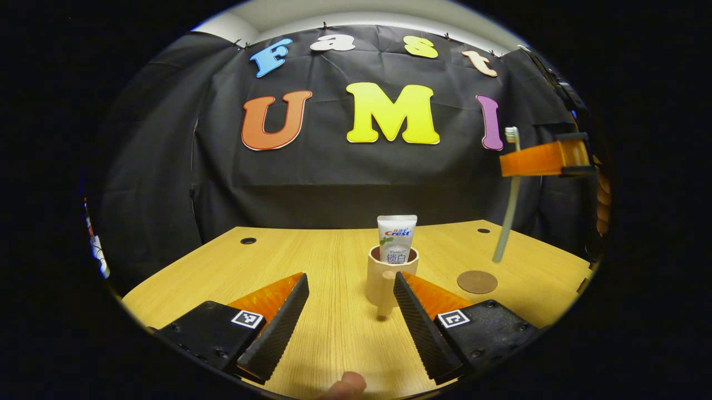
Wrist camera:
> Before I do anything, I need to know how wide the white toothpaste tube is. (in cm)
3.8 centimetres
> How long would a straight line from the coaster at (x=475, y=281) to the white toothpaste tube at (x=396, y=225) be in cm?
24.7 centimetres
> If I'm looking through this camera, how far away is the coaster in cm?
25.5 centimetres
